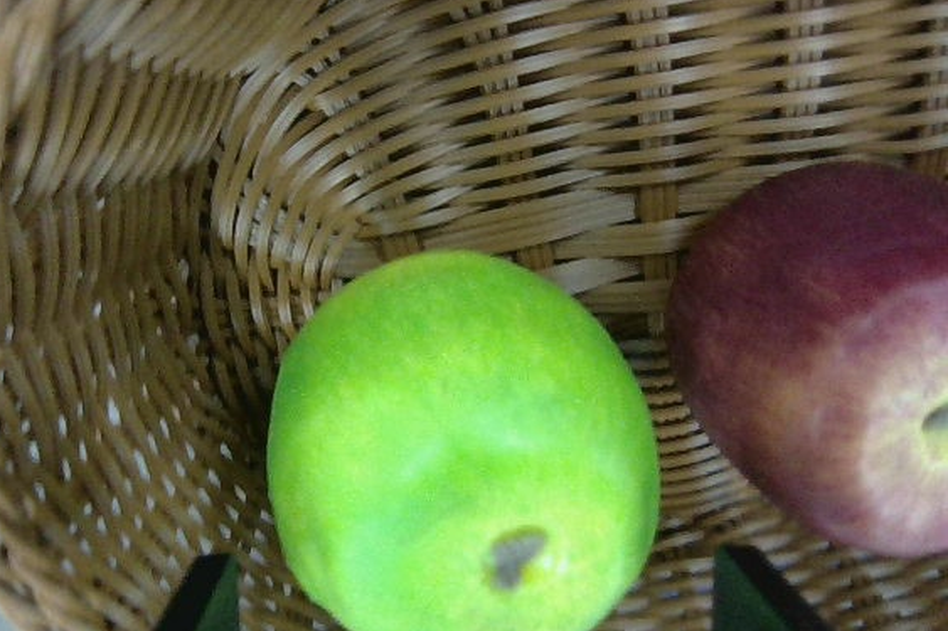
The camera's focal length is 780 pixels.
Q: what is distance of the green apple at [463, 466] to the camera
Use a full sentence.
A: The depth at the green apple at [463, 466] is 13.9 centimeters.
Q: Which horizontal and vertical shift centers the end effector on the red apple at [807, 303]? Use a full sentence.
A: Depth aside, aligning with the red apple at [807, 303] needs a move of 6.3 centimeters right and 5.5 centimeters up.
Q: I'm trying to aim at the green apple at [463, 466] — tell me the sideways and up/down shift. Use a full sentence.
A: Aligning the claw with the green apple at [463, 466] in the gripper frame takes 0.3 centimeters left and 2.8 centimeters up.
